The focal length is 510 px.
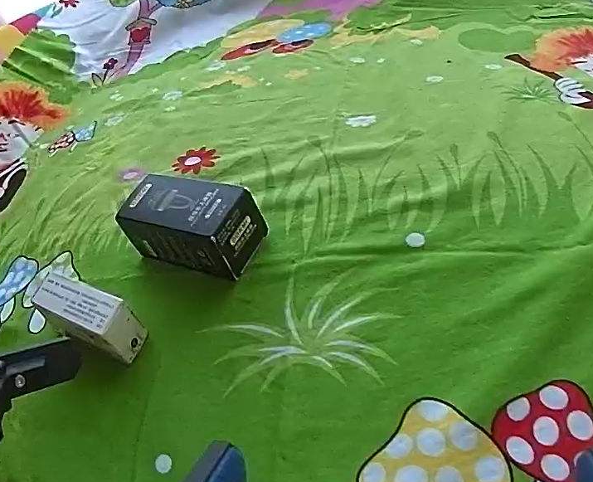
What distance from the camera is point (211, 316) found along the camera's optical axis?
0.934ft

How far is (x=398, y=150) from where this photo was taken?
1.087 ft

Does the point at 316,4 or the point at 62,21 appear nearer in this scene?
the point at 316,4

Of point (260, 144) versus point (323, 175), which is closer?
point (323, 175)

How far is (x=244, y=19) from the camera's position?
1.869ft

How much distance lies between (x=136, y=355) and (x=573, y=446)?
236 millimetres

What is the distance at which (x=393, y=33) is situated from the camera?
1.480 feet

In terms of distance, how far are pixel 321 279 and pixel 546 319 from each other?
12.1 centimetres

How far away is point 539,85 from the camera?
0.352m

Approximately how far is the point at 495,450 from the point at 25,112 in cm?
57.8

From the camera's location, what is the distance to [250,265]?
0.301 meters

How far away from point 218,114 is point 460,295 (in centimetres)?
27.0

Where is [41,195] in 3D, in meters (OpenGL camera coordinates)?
(-0.241, 0.048, -0.434)

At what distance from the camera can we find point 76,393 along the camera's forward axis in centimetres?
27.7

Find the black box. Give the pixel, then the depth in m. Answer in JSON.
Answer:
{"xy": [191, 225], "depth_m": 0.278}

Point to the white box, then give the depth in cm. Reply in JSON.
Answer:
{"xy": [88, 313], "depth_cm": 26.8}

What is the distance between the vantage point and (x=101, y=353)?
290 millimetres

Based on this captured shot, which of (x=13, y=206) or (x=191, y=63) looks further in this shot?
(x=191, y=63)

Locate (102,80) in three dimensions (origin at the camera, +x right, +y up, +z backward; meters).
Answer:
(-0.242, 0.197, -0.570)
